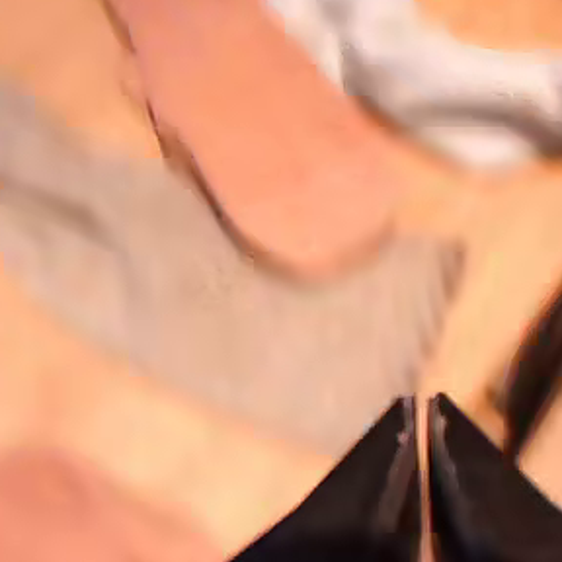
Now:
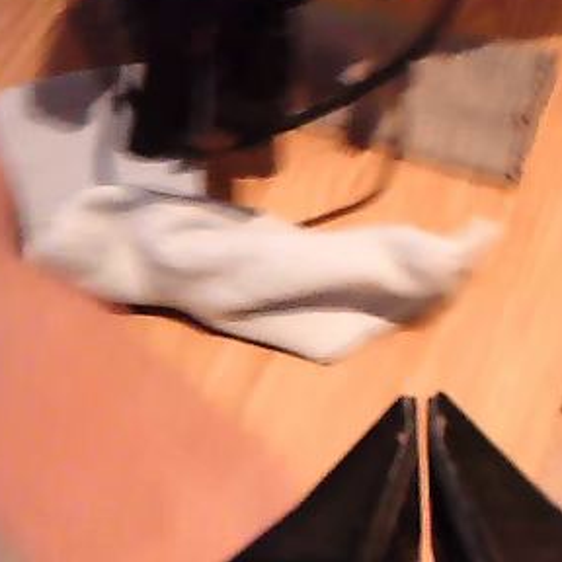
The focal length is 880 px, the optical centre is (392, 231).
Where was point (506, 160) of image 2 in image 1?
out of view
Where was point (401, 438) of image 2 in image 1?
on the gripper
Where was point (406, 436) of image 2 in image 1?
on the gripper
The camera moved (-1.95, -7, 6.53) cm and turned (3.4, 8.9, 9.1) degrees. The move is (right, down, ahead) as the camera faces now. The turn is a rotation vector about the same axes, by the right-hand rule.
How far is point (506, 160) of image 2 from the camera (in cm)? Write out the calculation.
Same point in image 1: out of view, so can't triangulate
Depth by eye ≈ 35.4 cm
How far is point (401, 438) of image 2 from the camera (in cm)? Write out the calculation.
Same point in image 1: it moves with the camera, so can't triangulate
Depth by eye ≈ 11.4 cm
